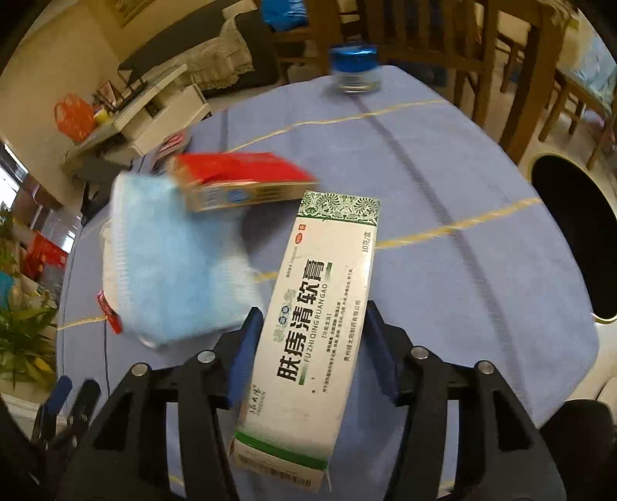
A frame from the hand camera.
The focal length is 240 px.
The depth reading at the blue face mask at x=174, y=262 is 123mm.
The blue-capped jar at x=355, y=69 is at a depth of 223mm.
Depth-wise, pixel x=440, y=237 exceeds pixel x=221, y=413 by 27mm.
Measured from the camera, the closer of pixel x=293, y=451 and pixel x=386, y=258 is pixel x=293, y=451.
